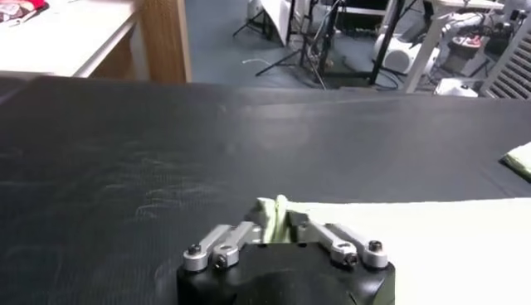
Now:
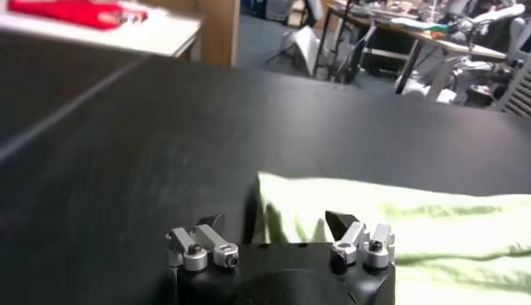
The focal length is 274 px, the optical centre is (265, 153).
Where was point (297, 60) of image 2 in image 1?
[267, 29]
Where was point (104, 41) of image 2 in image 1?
out of view
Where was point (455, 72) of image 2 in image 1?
[444, 29]
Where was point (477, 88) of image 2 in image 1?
[459, 40]
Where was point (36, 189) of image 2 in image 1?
out of view
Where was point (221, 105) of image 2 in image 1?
[141, 187]
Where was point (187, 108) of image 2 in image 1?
[71, 213]
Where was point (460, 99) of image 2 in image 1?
[443, 55]
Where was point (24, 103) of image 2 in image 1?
out of view
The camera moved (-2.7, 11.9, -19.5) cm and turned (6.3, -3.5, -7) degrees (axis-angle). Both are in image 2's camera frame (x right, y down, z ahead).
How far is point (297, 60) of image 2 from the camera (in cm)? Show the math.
In image 1: (267, 29)
Lens distortion: small
With the camera's turn undone = (267, 29) rotated by (-6.3, 3.5, 7) degrees = (296, 65)
Shift in y = 65 − 60 = 5 px, too small to triangulate
Estimated depth ≈ 346.5 cm
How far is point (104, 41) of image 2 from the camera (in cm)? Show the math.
In image 1: out of view, so can't triangulate
Estimated depth ≈ 60.1 cm
